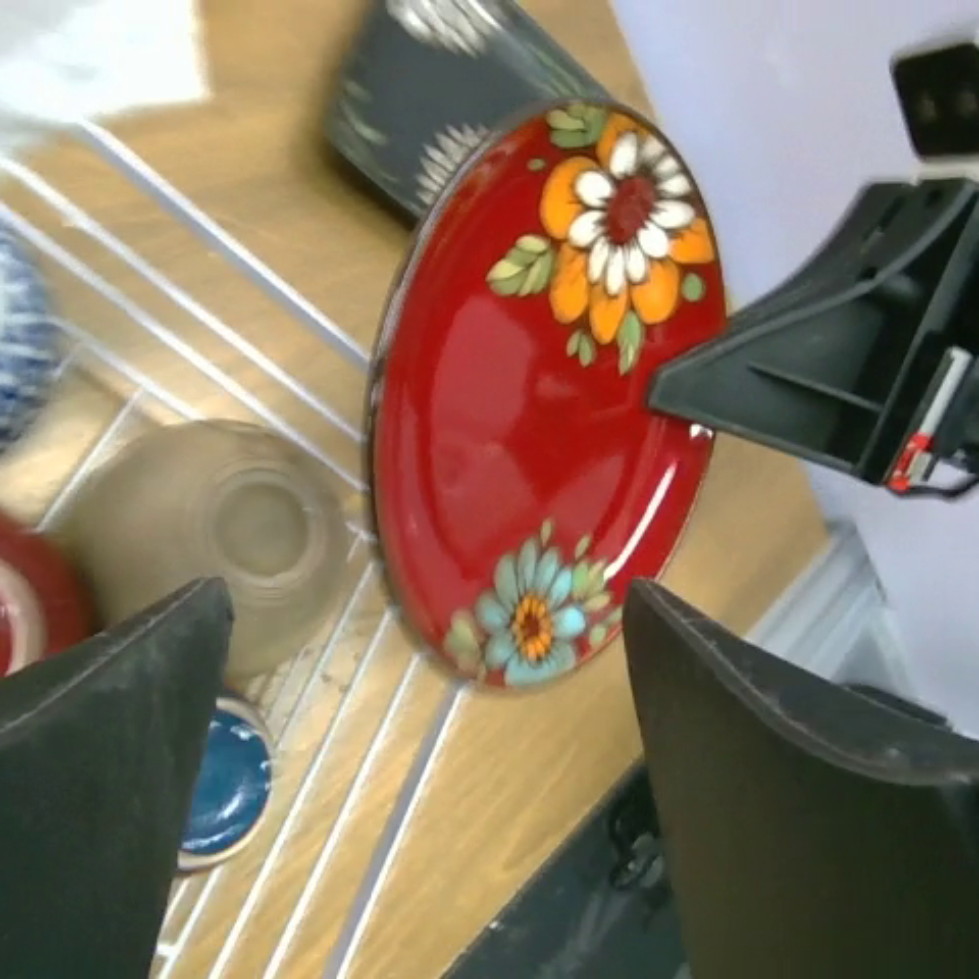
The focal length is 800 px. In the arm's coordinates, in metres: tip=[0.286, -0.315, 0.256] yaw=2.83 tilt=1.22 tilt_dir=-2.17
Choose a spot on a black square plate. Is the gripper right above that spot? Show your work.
Black square plate: at (423, 92)
Going straight down, the gripper lands at: (106, 656)
Offset right in the picture ≈ 0.138 m
Offset up in the picture ≈ 0.330 m
Picture right, in the arm's axes = (cos(yaw), sin(yaw)) = (cos(2.83), sin(2.83)) = (-0.952, 0.307)
Picture up, in the arm's axes = (-sin(yaw), cos(yaw)) = (-0.307, -0.952)
Move = offset right * picture right + offset up * picture up = 0.138 * (-0.952, 0.307) + 0.330 * (-0.307, -0.952) = (-0.233, -0.272) m
New position = tip + move = (0.286, -0.315) + (-0.233, -0.272) = (0.053, -0.587) m
Distance to move = sqrt((-0.233)^2 + (-0.272)^2) = 0.358 m
Lined up (within 0.02 m)? 0.358 >= 0.02, so no
